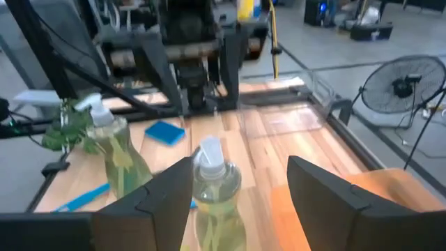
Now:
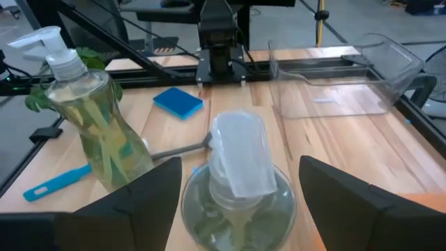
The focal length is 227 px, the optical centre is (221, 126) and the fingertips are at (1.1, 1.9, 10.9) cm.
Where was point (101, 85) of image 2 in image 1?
[122, 126]
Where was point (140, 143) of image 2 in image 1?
[144, 165]
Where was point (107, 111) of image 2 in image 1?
[124, 143]
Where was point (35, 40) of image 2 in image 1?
[87, 103]
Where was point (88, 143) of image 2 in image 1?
[109, 167]
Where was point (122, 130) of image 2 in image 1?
[131, 156]
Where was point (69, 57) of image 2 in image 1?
[104, 111]
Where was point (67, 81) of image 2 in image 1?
[102, 126]
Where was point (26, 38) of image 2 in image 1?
[79, 102]
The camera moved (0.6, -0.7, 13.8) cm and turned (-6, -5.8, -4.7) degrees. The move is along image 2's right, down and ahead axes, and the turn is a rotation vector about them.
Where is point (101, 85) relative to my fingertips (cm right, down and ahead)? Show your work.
Match in image 1: (122, 126)
Lens distortion: small
Without the rotation = (122, 126) rotated by (6, 5.8, 4.7) degrees = (149, 96)
Parallax in x = 149 - 101 = 48 px
Pixels from centre = 149 - 221 = -72 px
Depth = (focal length * move right - pixels from centre * move ahead) / parallax = (227 * 0.6 - (-72) * 13.8) / 48 = (136.2 - (-993.6)) / 48 = 1129.8 / 48 = 23.5 cm
Right of the camera = (x - centre x) * depth / focal length = (101 - 221) * 23.5 / 227 = -12.4 cm
Down from the camera = (y - centre y) * depth / focal length = (85 - 126) * 23.5 / 227 = -4.2 cm
Offset = (right, down, depth) - fingertips = (-12.4, -4.2, 23.5) - (1.1, 1.9, 10.9) = (-13.5, -6.1, 12.6) cm
Is that point where the fingertips would close? no
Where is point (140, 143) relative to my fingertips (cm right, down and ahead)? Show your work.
Match in image 1: (144, 165)
Lens distortion: small
Without the rotation = (144, 165) rotated by (6, 5.8, 4.7) degrees = (168, 135)
Parallax in x = 168 - 140 = 28 px
Pixels from centre = 168 - 221 = -53 px
Depth = (focal length * move right - pixels from centre * move ahead) / parallax = (227 * 0.6 - (-53) * 13.8) / 28 = (136.2 - (-731.4)) / 28 = 867.6 / 28 = 31.0 cm
Right of the camera = (x - centre x) * depth / focal length = (140 - 221) * 31.0 / 227 = -11.1 cm
Down from the camera = (y - centre y) * depth / focal length = (143 - 126) * 31.0 / 227 = 2.3 cm
Offset = (right, down, depth) - fingertips = (-11.1, 2.3, 31.0) - (1.1, 1.9, 10.9) = (-12.2, 0.4, 20.1) cm
Is that point where the fingertips would close? no
